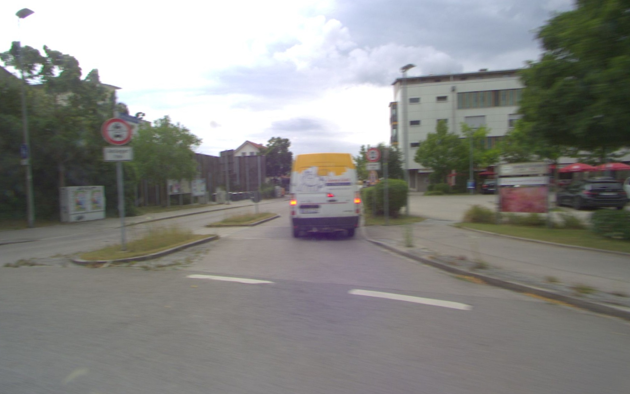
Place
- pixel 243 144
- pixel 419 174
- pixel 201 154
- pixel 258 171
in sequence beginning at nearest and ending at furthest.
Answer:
pixel 201 154 → pixel 258 171 → pixel 419 174 → pixel 243 144

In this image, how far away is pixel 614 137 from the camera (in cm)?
821

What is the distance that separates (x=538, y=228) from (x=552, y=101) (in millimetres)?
4720

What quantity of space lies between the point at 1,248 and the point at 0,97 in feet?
33.8

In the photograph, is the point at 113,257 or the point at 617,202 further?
the point at 617,202

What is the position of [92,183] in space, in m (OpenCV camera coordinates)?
(-11.47, -0.68, 18.09)

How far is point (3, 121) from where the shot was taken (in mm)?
14578

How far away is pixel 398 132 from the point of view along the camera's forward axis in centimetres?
5249

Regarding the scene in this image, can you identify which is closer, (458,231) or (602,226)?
(602,226)

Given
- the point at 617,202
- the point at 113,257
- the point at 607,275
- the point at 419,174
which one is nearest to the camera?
the point at 607,275

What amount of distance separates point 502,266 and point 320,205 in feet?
16.5

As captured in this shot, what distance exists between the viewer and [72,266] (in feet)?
22.6

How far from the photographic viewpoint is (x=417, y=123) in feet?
172

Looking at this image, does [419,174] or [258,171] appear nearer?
[258,171]

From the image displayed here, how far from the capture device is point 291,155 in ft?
156

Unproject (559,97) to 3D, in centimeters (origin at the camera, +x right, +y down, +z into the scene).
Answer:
(492, -192, 738)

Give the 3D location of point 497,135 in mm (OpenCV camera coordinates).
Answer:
(23149, -7528, 46288)

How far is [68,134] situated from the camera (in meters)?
15.5

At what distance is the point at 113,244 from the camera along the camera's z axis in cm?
990

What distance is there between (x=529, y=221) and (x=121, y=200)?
61.8 feet

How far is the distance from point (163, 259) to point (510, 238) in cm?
802

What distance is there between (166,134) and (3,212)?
1165cm

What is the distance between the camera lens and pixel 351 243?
9832 mm
